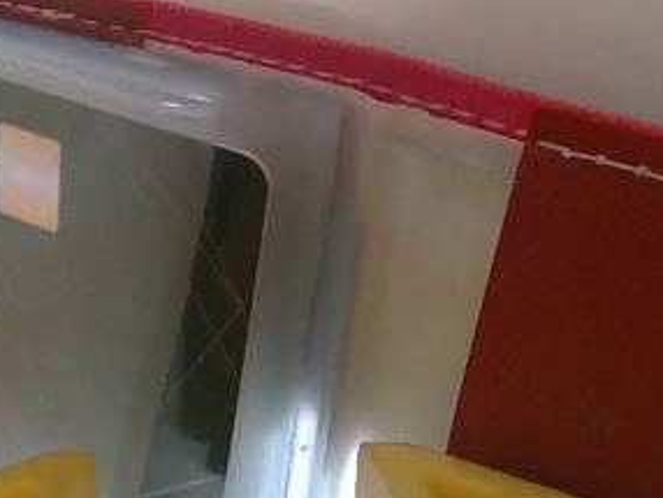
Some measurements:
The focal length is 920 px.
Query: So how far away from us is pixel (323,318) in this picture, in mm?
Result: 94 mm, roughly.
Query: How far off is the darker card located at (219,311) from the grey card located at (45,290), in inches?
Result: Just about 1 in.
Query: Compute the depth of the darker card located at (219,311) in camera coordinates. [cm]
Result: Somewhere near 9 cm.
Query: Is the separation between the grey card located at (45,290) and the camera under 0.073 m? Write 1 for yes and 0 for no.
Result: 0
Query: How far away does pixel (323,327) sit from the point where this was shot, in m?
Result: Around 0.09 m.
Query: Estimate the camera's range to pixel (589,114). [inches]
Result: Pixel (589,114) sits about 3 in away.
